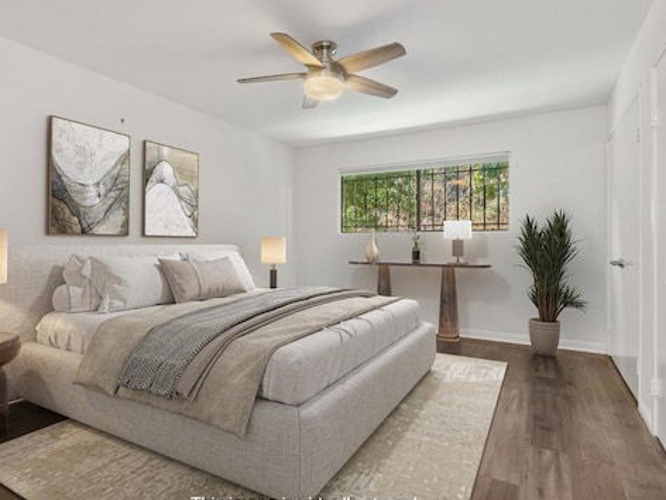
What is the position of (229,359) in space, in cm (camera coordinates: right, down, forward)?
(-50, 51, 186)

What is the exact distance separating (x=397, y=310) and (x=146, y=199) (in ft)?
8.40

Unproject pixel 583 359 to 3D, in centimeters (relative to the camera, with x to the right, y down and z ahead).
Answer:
(244, 107, 414)

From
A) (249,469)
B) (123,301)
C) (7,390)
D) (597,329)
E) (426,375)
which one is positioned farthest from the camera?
(597,329)

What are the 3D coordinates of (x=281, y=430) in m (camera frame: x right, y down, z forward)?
(-0.22, 0.75, 1.68)

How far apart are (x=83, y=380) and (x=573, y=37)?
3904 mm

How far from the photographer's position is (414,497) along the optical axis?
1.81m

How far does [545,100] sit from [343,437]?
3955 mm

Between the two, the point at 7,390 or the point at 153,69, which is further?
the point at 153,69

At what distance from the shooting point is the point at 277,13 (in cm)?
241

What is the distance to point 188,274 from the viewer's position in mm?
3168

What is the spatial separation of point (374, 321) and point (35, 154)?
2.80m

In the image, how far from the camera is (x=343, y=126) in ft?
16.3

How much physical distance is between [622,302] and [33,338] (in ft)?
15.0

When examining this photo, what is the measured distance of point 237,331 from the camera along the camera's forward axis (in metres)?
2.05

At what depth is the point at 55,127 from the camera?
9.59 feet

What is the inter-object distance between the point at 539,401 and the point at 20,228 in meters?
3.99

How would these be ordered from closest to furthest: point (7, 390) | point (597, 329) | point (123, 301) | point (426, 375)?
point (7, 390), point (123, 301), point (426, 375), point (597, 329)

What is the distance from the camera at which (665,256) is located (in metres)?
2.27

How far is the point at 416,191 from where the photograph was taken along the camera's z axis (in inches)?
212

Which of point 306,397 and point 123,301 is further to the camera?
point 123,301

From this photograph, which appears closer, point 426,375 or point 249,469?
point 249,469

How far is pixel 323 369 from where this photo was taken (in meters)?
1.92
